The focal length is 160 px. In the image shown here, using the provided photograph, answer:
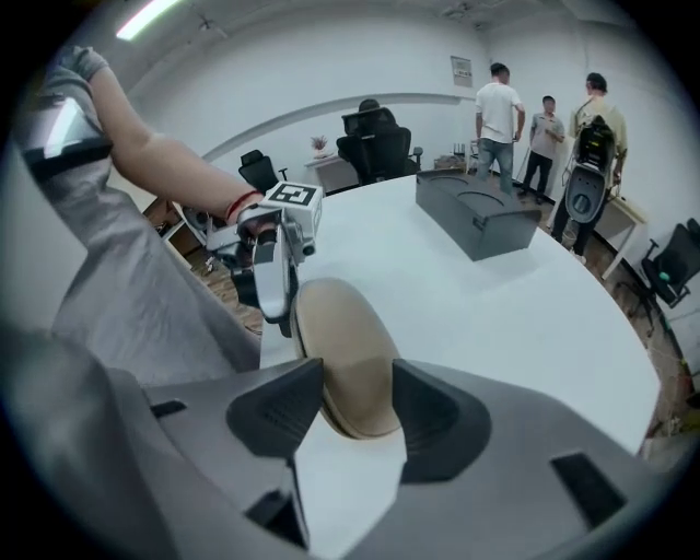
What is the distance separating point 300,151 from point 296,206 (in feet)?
9.518

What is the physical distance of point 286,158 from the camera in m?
2.197

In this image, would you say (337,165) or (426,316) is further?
(337,165)

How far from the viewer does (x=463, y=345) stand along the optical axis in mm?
162

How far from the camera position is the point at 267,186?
7.477 ft

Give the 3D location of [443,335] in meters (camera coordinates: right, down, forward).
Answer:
(0.103, 0.066, 0.176)

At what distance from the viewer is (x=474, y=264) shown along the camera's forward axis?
0.231 metres

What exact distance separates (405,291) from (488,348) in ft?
0.419

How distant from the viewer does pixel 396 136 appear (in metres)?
0.939

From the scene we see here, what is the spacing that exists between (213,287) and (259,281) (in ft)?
8.551

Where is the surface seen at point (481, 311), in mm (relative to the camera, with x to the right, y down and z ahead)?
(162, 42, 181)

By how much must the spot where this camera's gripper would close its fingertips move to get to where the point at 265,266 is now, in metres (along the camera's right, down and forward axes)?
(-0.068, -0.063, 0.021)

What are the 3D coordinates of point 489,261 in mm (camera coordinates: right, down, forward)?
(217, -27, 226)

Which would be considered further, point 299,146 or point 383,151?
point 299,146

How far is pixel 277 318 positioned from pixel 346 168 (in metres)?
3.026

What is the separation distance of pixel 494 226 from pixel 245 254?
336 mm

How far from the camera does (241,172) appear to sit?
1.999m

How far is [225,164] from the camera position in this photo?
1.993 meters

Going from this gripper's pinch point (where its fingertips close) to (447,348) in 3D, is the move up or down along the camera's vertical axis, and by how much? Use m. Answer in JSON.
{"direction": "down", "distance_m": 0.026}

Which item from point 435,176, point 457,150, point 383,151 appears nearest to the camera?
point 435,176

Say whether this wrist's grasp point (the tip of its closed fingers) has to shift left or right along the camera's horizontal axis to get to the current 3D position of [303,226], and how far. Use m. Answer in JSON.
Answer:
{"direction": "left", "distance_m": 0.057}

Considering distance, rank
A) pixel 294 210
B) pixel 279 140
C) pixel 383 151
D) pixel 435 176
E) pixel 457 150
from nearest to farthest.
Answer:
pixel 294 210 → pixel 435 176 → pixel 383 151 → pixel 279 140 → pixel 457 150

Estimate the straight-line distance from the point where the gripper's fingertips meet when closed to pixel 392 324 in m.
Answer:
0.106

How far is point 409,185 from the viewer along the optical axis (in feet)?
1.618

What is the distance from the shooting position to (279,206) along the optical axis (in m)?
0.166

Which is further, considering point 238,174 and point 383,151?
point 238,174

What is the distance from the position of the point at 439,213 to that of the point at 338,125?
2.824m
